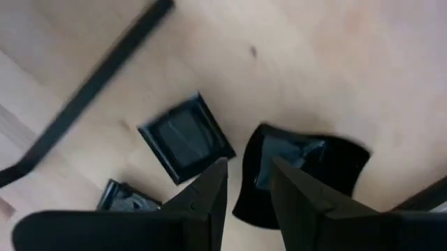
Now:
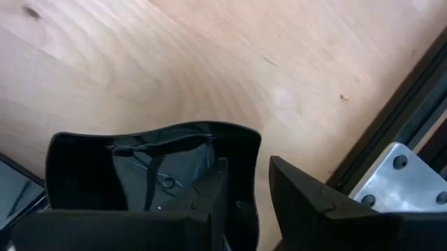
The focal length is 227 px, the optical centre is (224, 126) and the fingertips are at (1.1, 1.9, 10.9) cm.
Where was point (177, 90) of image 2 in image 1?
[315, 110]
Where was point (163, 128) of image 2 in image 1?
[310, 134]
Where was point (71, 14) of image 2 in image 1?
[273, 55]
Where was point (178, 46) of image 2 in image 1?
[325, 84]
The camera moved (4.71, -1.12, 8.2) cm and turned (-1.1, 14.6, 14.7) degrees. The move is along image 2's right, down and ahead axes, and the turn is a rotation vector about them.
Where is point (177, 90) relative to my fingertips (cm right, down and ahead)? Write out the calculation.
Same point in image 1: (315, 110)
Lens distortion: small
With the camera's turn undone = (315, 110) rotated by (1.1, -14.6, -14.7) degrees = (247, 93)
Disparity in x = 247 - 177 = 70 px
Pixels from centre = 247 - 224 = 23 px
Depth = (focal length * move right - pixels from centre * move ahead) / disparity = (227 * 4.71 - 23 * 8.2) / 70 = (1069.17 - 188.6) / 70 = 880.57 / 70 = 12.6 cm
Right of the camera = (x - centre x) * depth / focal length = (177 - 224) * 12.6 / 227 = -2.6 cm
Down from the camera = (y - centre y) * depth / focal length = (90 - 126) * 12.6 / 227 = -2.0 cm
Offset = (right, down, depth) - fingertips = (-2.6, -2.0, 12.6) - (1.1, 1.9, 10.9) = (-3.7, -3.9, 1.7) cm
Between the fingers? no
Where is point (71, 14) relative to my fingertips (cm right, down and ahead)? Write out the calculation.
Same point in image 1: (273, 55)
Lens distortion: small
With the camera's turn undone = (273, 55) rotated by (1.1, -14.6, -14.7) degrees = (195, 48)
Disparity in x = 195 - 71 = 124 px
Pixels from centre = 195 - 224 = -29 px
Depth = (focal length * move right - pixels from centre * move ahead) / disparity = (227 * 4.71 - (-29) * 8.2) / 124 = (1069.17 - (-237.8)) / 124 = 1306.97 / 124 = 10.5 cm
Right of the camera ≈ -7.2 cm
Down from the camera ≈ -5.2 cm
Offset = (right, down, depth) - fingertips = (-7.2, -5.2, 10.5) - (1.1, 1.9, 10.9) = (-8.3, -7.1, -0.4) cm
Between the fingers? no
